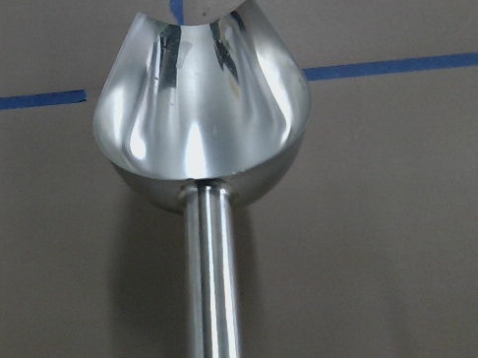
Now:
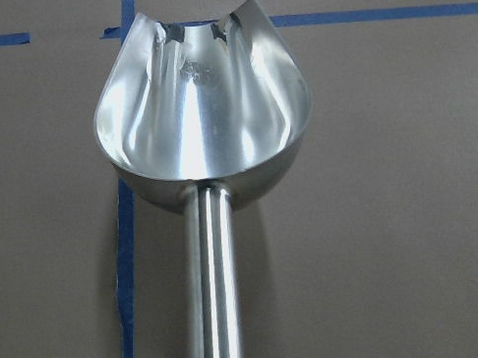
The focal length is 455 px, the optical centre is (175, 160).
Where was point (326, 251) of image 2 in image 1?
[377, 315]
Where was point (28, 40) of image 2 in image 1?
[84, 99]
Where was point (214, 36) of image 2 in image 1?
moved
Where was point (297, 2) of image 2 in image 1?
[352, 49]
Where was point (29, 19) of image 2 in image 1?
[83, 73]
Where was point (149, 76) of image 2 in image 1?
moved
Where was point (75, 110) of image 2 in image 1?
hidden
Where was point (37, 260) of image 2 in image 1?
[121, 325]
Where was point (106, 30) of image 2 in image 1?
hidden
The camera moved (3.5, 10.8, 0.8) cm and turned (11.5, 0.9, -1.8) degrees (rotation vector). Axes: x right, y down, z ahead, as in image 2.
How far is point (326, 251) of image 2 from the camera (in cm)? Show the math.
In image 1: (377, 315)
Lens distortion: small
Corrected for the turn = (377, 315) rotated by (-11.5, -0.9, 1.8) degrees = (381, 431)
Shift in y = 431 - 251 = 180 px
Pixels from centre = 431 - 160 = 271 px
Depth = (focal length * move down - pixels from centre * move ahead) / shift = (455 * 10.8 - 271 * 0.8) / 180 = (4914 - 216.8) / 180 = 4697.2 / 180 = 26.1 cm
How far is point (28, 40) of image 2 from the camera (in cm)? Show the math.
In image 1: (84, 99)
Lens distortion: small
Corrected for the turn = (84, 99) rotated by (-11.5, -0.9, 1.8) degrees = (78, 188)
Shift in y = 188 - 40 = 148 px
Pixels from centre = 188 - 160 = 28 px
Depth = (focal length * move down - pixels from centre * move ahead) / shift = (455 * 10.8 - 28 * 0.8) / 148 = (4914 - 22.4) / 148 = 4891.6 / 148 = 33.1 cm
